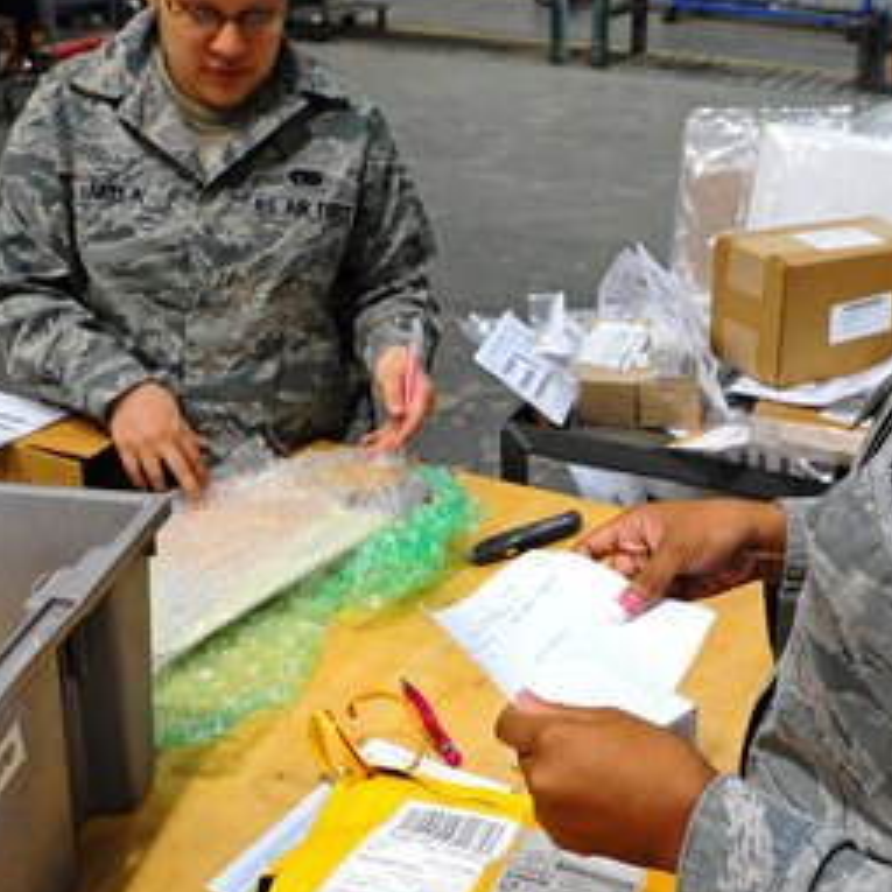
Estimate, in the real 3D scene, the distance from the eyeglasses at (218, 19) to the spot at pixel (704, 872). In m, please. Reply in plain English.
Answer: Roughly 1.17 meters in a straight line.
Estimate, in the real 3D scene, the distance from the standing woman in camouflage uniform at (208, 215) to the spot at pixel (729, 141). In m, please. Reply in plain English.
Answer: Roughly 0.84 meters in a straight line.
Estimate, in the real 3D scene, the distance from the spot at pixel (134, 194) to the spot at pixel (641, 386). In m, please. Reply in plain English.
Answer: Roughly 0.62 meters in a straight line.
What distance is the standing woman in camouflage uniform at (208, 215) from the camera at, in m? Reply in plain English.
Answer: About 1.82 meters from the camera.
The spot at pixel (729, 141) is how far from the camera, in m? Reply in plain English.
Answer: Around 2.35 meters.
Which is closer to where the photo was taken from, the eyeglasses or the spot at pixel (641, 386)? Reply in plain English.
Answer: The eyeglasses is in front.
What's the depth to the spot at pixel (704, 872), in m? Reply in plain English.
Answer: That's 0.90 meters.
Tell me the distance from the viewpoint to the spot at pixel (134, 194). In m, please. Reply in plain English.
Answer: Looks like 1.81 meters.
